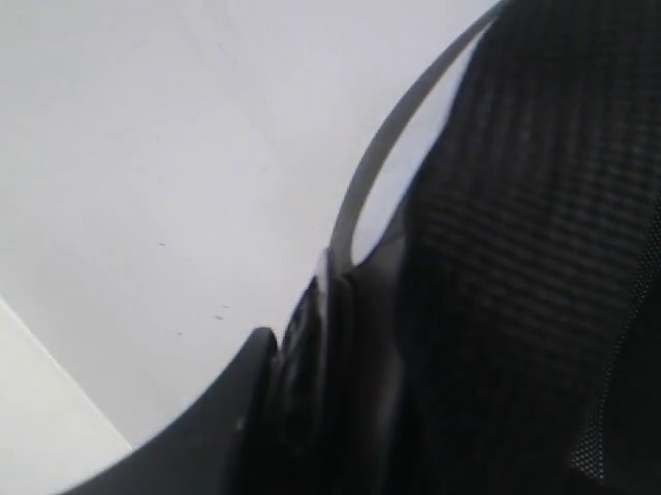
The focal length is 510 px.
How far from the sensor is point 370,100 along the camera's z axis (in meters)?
0.492

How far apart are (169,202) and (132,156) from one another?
6.1 centimetres

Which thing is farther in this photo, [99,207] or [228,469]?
[99,207]

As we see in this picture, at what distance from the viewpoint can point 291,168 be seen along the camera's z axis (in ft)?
1.747

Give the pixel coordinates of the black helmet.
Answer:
[516,259]

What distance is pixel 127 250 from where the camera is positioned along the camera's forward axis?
1.955ft

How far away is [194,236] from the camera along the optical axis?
0.578 metres

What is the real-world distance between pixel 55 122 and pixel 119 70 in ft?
0.307

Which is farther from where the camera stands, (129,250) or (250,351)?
(129,250)

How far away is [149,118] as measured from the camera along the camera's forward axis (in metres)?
0.522

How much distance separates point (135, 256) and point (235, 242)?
4.86 inches

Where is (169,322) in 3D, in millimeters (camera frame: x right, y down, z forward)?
(-197, 125, 633)

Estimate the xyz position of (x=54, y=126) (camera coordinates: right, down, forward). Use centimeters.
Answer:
(-28.6, -9.9, 53.6)

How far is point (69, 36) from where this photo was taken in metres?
0.503

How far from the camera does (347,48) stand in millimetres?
477

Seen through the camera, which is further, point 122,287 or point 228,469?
point 122,287

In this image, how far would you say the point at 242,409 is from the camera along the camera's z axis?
0.080 m

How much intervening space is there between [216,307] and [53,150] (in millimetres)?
250
